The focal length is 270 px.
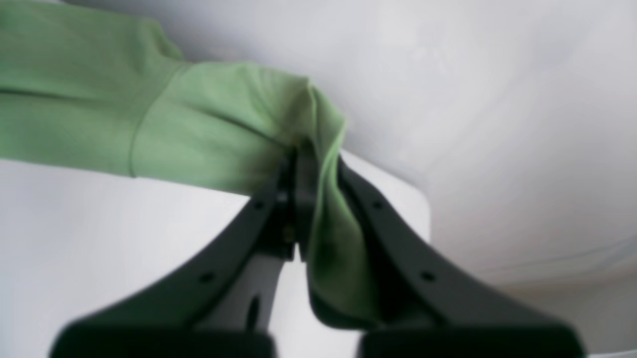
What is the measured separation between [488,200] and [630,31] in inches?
17.89

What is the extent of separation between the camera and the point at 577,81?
1.447 ft

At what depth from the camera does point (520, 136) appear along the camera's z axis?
560mm

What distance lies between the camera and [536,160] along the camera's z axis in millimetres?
596

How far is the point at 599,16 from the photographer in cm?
36.5

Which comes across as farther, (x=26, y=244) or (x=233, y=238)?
(x=26, y=244)

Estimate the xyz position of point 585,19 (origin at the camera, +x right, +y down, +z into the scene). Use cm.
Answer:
(37.1, -22.3, 37.1)

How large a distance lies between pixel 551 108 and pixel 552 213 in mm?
375

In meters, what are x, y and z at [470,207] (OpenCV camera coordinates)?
(0.434, 0.080, 0.783)

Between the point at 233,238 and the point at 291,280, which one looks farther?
the point at 291,280

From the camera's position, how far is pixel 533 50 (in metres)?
0.418

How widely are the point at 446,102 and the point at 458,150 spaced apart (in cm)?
14.6

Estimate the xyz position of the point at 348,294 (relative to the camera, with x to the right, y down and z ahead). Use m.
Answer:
(0.008, 0.033, 0.079)

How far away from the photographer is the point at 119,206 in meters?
0.359

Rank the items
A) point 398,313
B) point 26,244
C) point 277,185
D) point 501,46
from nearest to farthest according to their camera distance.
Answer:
point 398,313 < point 277,185 < point 26,244 < point 501,46

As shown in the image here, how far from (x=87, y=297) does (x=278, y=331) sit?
9.27 inches

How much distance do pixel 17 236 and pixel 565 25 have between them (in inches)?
29.65

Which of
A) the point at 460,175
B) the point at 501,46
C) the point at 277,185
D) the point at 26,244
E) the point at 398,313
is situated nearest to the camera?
the point at 398,313

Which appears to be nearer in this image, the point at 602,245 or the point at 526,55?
the point at 526,55

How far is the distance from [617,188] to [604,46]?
1.281 ft

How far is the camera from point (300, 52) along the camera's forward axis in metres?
0.509

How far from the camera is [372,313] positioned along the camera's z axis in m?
0.075

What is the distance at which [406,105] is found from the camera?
559 millimetres
